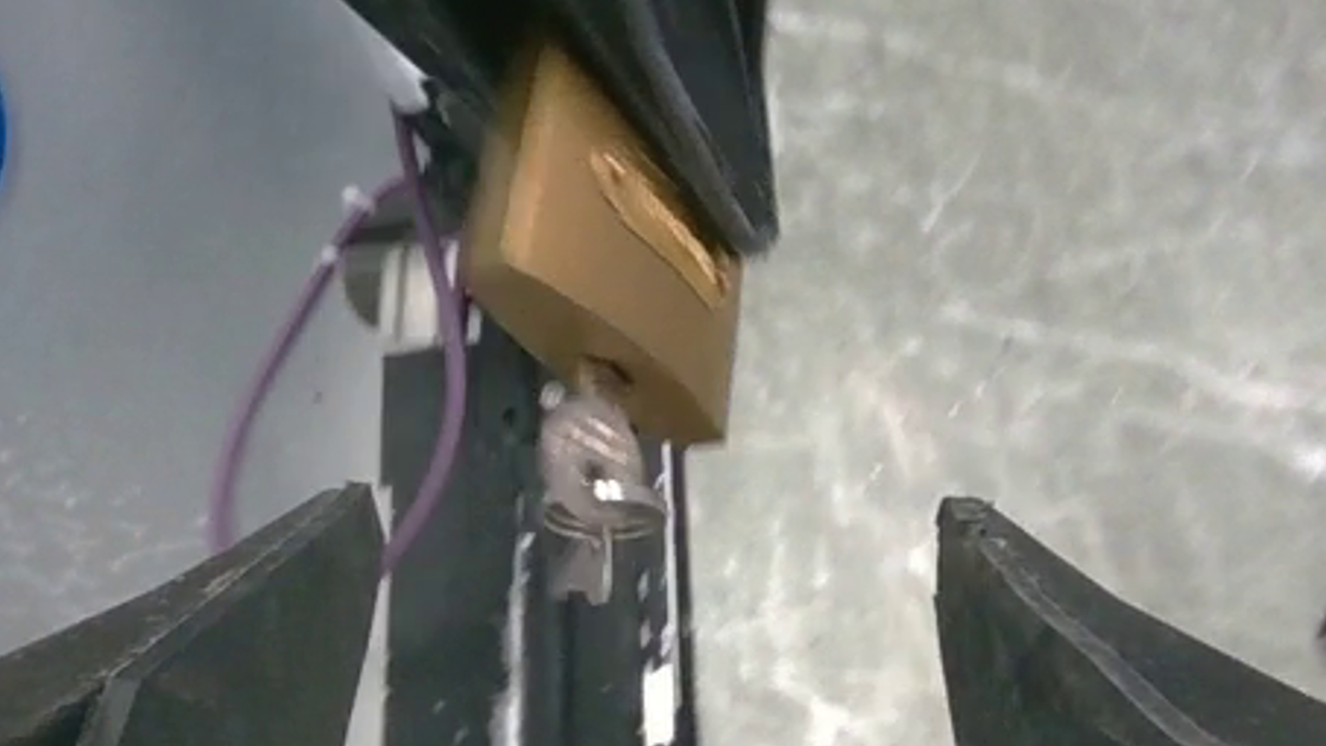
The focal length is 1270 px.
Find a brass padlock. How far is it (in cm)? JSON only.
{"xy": [598, 273], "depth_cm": 17.3}
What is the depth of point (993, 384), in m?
0.55
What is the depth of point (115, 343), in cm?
60.2
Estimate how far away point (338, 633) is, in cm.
13.3
